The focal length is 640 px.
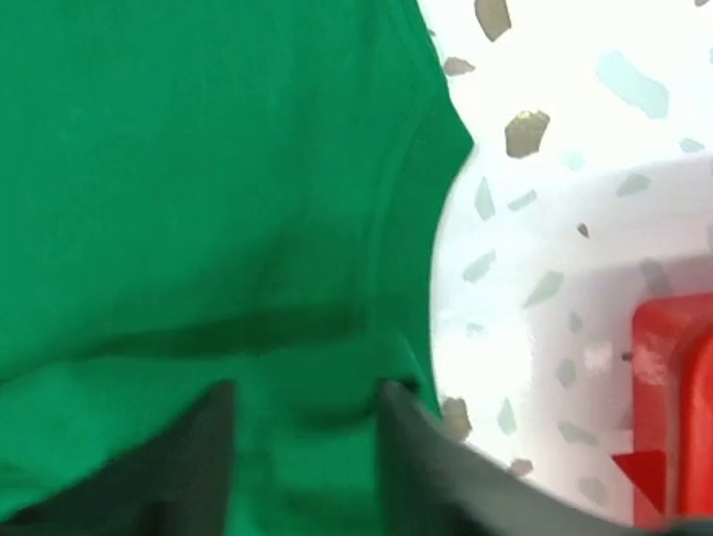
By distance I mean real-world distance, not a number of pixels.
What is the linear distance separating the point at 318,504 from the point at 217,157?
0.456 ft

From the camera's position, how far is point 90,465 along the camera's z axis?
0.24 meters

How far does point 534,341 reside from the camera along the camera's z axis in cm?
24.9

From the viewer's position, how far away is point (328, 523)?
0.811 feet

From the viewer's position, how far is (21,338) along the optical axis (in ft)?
0.79

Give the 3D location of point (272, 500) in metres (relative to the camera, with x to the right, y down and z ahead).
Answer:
(-0.033, 0.092, 0.246)

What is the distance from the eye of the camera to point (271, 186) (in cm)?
23.4

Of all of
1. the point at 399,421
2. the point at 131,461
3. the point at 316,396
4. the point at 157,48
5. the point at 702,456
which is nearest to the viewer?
the point at 131,461

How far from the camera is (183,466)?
8.8cm

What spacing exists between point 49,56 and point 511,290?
18.7cm

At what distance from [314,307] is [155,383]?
0.07m

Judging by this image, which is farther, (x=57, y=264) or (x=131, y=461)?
(x=57, y=264)

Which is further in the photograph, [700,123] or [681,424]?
[700,123]

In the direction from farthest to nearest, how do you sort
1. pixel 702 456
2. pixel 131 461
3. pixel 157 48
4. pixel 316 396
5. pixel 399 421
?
pixel 316 396
pixel 157 48
pixel 702 456
pixel 399 421
pixel 131 461

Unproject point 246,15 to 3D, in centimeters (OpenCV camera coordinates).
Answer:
(-3.8, -8.6, 22.2)

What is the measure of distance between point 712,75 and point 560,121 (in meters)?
0.05

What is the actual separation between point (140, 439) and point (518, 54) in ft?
0.65

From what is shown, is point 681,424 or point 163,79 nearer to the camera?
point 681,424

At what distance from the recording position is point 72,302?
23.8 cm

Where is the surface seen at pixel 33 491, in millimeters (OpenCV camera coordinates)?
(-134, 92, 249)

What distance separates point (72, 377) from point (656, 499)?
0.699 feet

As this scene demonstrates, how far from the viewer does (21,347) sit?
0.789ft

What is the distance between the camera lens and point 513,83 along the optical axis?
232 mm
